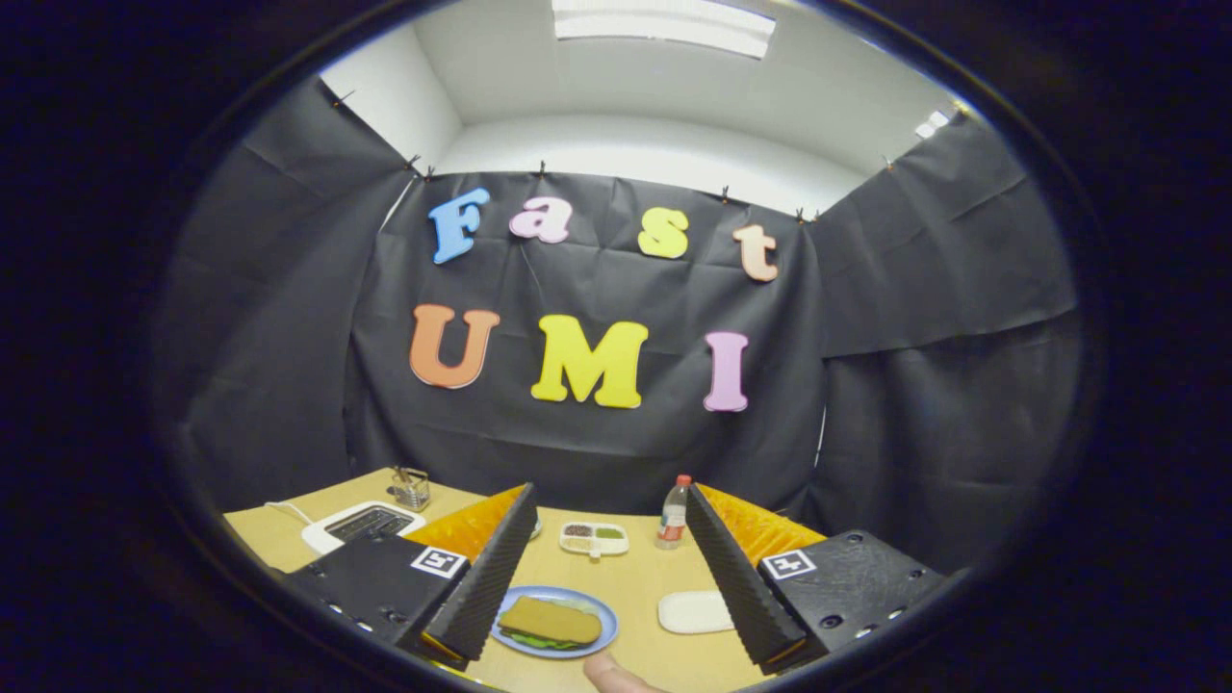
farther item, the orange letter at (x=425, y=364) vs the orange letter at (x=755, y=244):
the orange letter at (x=755, y=244)
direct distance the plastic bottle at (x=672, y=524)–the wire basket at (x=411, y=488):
61.8 cm
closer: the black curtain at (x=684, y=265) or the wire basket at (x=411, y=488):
the wire basket
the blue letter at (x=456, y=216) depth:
99.9 cm
